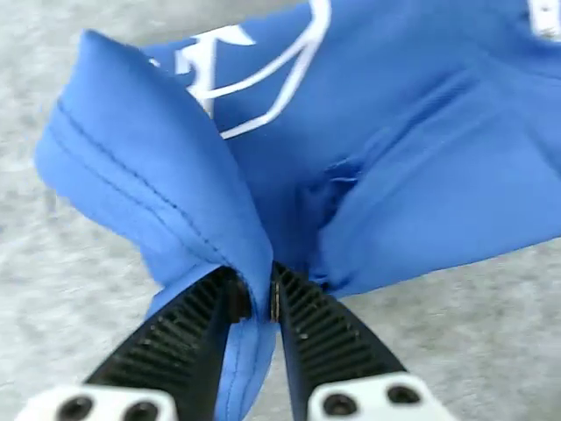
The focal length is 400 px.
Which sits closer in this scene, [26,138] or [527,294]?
[26,138]

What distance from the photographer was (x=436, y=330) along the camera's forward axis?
236 mm

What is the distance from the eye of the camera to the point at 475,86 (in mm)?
181

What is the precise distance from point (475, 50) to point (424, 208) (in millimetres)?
76

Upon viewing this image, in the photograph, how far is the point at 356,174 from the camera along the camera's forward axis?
0.186m

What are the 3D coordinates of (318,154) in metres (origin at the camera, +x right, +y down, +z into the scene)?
(0.023, -0.024, 0.185)

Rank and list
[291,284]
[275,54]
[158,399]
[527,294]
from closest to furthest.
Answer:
[158,399]
[291,284]
[275,54]
[527,294]

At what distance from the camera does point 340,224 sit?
187mm

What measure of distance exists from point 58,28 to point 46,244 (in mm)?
110

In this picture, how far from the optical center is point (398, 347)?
0.780 feet

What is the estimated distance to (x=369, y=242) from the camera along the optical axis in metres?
0.188

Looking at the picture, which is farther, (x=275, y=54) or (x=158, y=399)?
(x=275, y=54)

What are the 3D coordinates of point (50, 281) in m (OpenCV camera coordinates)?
(-0.121, 0.041, 0.222)

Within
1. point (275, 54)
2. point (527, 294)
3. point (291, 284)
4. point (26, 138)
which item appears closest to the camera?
point (291, 284)

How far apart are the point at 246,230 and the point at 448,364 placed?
0.179 m

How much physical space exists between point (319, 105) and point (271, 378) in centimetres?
15.9

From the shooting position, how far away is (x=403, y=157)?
0.597 ft

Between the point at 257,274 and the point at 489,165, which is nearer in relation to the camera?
the point at 257,274

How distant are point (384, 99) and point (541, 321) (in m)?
0.172

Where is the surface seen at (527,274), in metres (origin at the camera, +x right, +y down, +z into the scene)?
(0.149, 0.040, 0.232)

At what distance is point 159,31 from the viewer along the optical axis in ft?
0.635

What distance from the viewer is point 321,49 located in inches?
6.89

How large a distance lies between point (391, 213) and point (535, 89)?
88mm
